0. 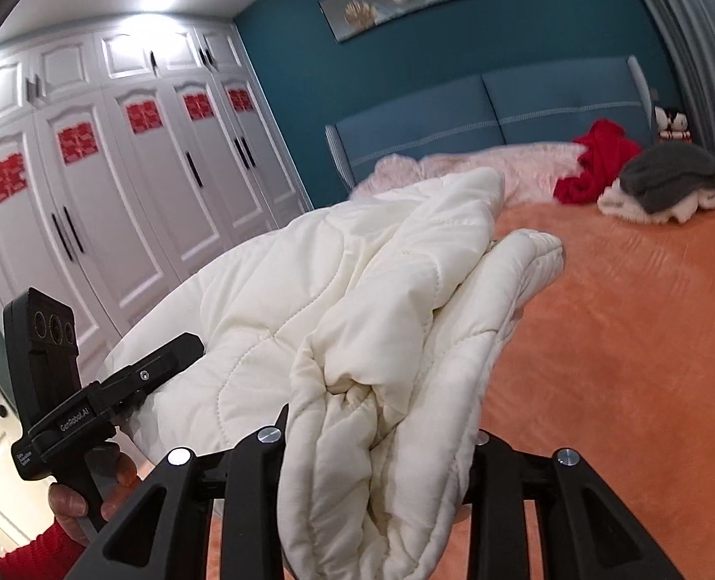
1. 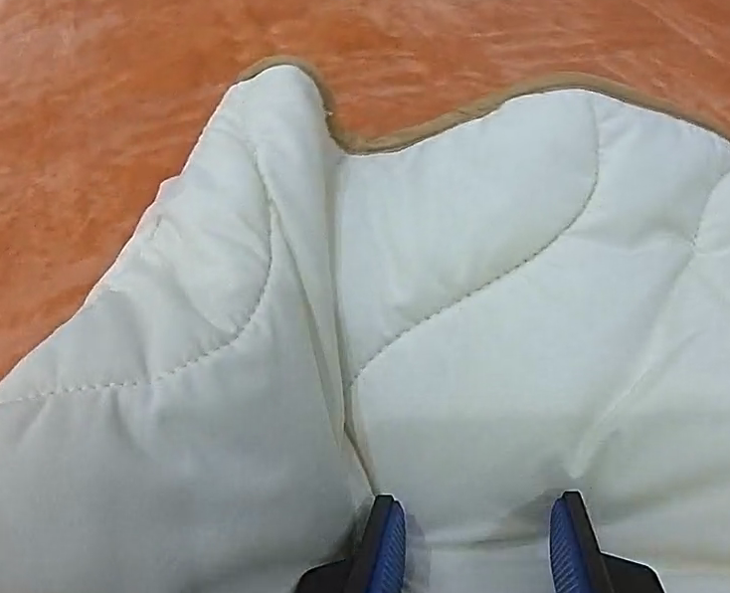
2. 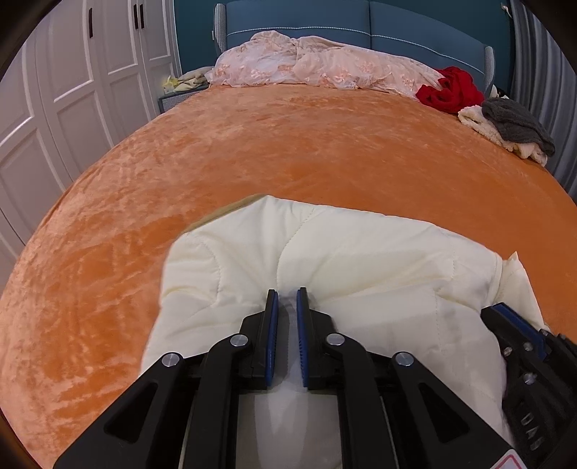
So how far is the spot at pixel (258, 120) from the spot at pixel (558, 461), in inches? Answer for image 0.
I'd say 90.7 in.

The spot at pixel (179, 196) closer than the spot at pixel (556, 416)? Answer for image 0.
no

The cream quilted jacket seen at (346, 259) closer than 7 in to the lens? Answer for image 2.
yes

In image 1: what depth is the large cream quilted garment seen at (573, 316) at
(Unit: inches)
4.8 in or so.

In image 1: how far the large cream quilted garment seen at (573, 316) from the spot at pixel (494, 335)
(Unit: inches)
Straight line: 0.7 in.

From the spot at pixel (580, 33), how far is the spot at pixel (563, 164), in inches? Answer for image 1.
The distance is about 8.5 in.

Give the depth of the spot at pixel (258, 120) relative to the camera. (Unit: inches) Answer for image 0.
The spot at pixel (258, 120) sits about 73.0 in away.

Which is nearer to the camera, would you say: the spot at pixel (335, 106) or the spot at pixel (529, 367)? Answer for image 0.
The spot at pixel (529, 367).

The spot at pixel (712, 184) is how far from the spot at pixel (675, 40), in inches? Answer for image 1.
Somewhere around 8.9 in.

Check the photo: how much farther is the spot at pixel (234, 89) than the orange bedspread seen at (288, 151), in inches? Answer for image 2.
Around 17.9 in, I think.

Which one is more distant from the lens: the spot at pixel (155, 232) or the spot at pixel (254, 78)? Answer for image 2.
Probably the spot at pixel (254, 78).

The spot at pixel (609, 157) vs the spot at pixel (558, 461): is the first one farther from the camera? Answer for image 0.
yes

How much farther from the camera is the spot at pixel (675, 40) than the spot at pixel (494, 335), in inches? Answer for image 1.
7.4 in more distance.

